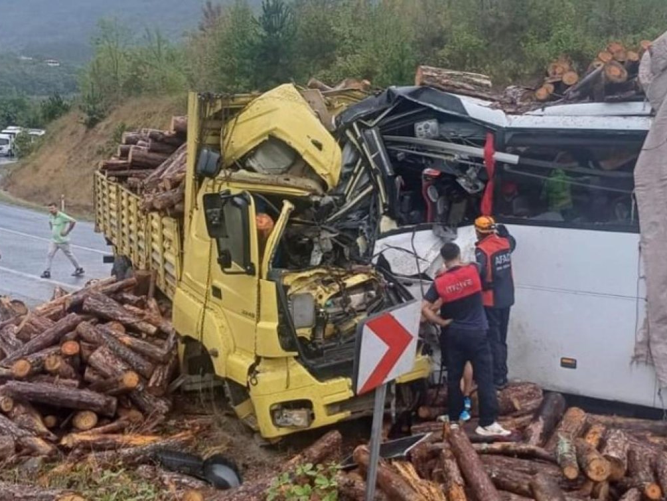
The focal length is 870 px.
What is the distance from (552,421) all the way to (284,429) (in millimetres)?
2113

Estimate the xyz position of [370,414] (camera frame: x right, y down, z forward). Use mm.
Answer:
(304, 1344, 7113)

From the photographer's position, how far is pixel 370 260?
24.4ft

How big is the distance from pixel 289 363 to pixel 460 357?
4.64 feet

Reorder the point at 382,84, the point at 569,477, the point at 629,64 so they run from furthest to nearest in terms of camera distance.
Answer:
the point at 382,84 → the point at 629,64 → the point at 569,477

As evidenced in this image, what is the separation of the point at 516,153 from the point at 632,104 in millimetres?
984

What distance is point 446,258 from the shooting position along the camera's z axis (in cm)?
699

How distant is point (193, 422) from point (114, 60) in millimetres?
42925

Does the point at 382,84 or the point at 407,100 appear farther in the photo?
the point at 382,84

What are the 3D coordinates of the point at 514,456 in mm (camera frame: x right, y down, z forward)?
(1311, 1492, 6326)

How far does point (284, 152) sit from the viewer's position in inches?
296

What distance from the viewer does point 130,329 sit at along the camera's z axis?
9.02 metres

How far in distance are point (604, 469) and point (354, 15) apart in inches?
1060

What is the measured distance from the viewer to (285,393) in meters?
6.69

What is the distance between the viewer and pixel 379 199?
25.1 ft

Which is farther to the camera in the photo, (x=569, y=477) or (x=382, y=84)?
(x=382, y=84)

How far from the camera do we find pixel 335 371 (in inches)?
268

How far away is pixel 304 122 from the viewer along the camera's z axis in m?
7.50

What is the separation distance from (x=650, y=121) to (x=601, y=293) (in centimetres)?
140

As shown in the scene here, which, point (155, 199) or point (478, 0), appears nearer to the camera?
point (155, 199)

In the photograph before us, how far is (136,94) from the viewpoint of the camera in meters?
44.4

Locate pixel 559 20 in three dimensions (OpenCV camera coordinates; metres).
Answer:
(6.26, -6.36, 24.18)

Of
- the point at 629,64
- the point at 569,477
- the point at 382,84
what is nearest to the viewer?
the point at 569,477
